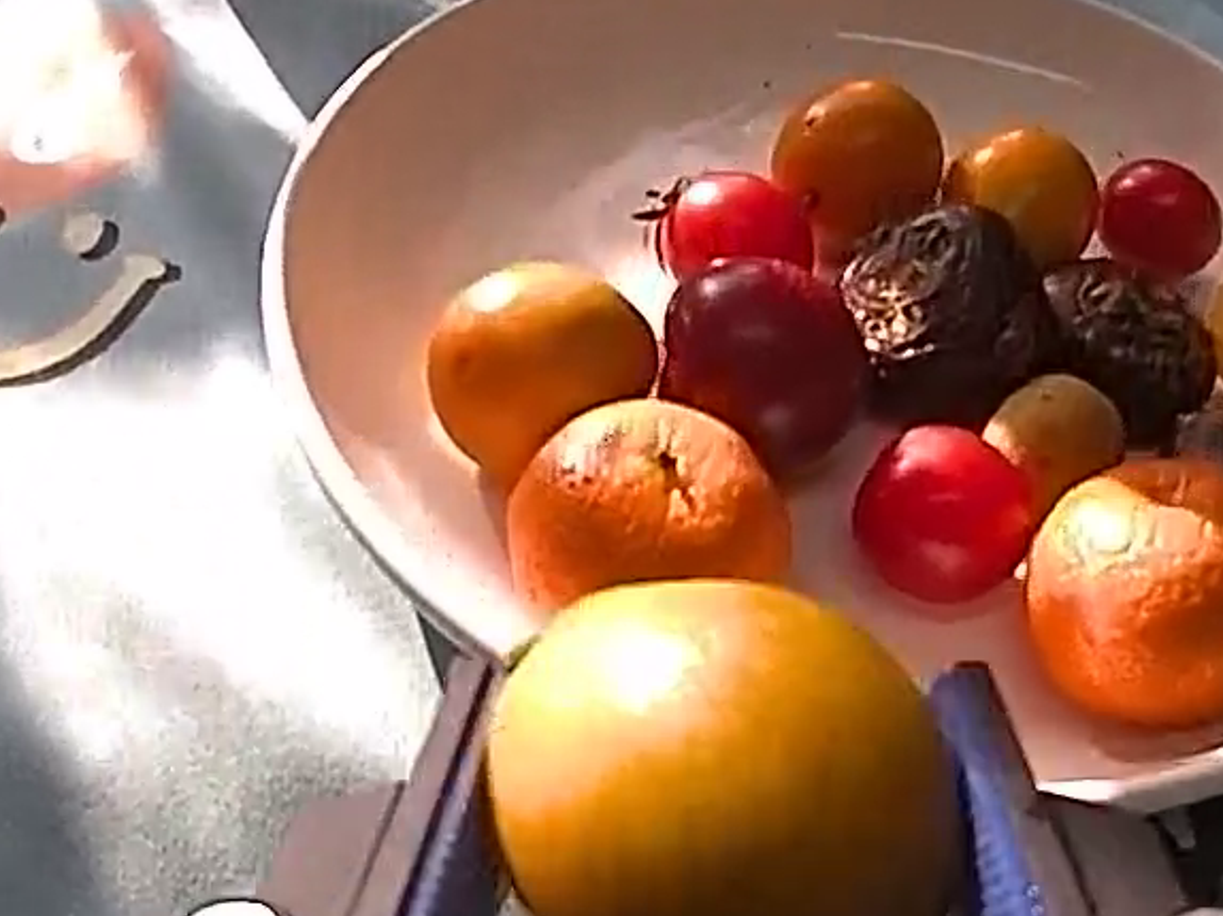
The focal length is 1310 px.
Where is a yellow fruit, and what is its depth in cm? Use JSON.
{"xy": [719, 810], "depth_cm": 9.2}
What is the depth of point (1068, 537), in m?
0.202
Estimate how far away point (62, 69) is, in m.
0.322
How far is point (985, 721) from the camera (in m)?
0.108
